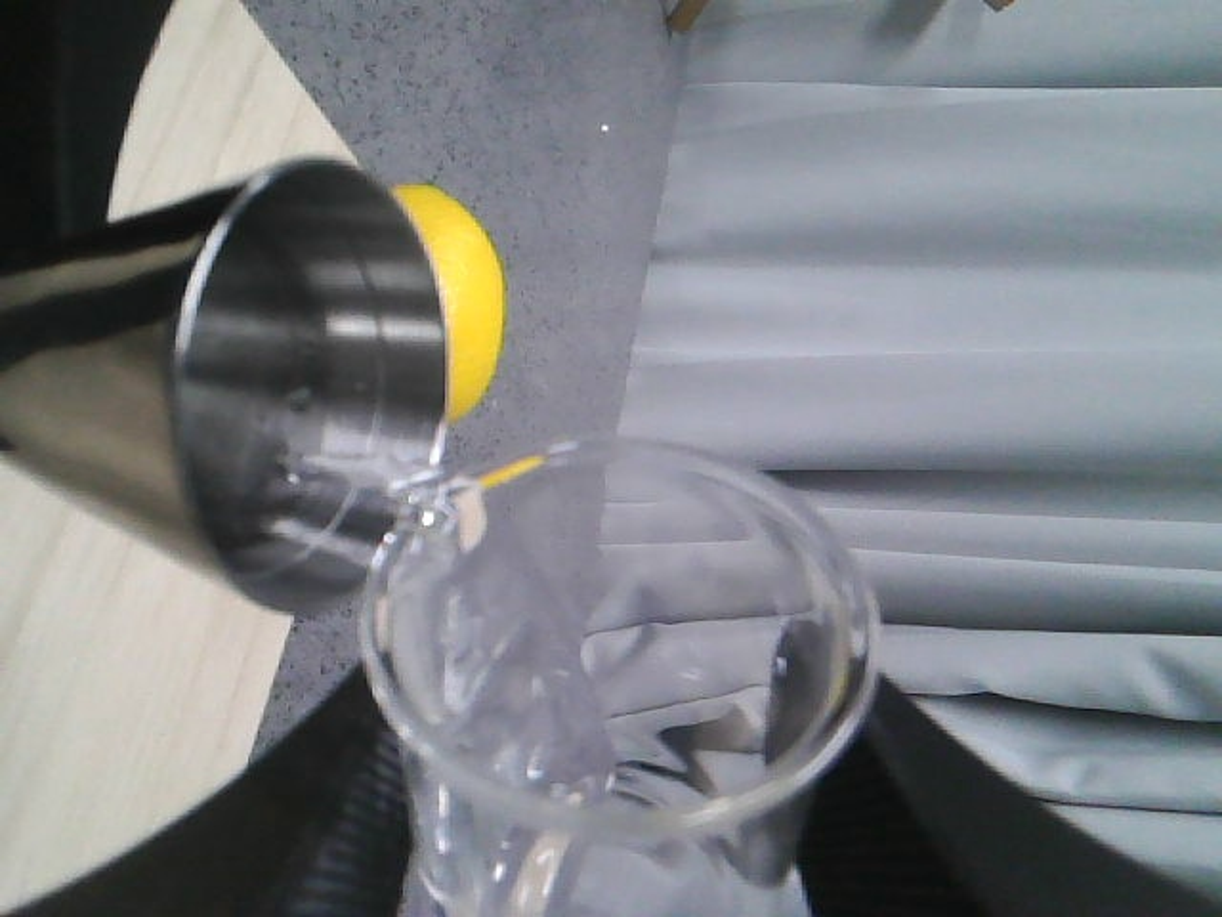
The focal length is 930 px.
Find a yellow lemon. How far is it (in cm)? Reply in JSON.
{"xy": [464, 258], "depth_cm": 29.4}
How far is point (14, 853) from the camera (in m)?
0.22
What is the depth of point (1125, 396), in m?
0.60
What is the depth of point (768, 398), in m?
0.67
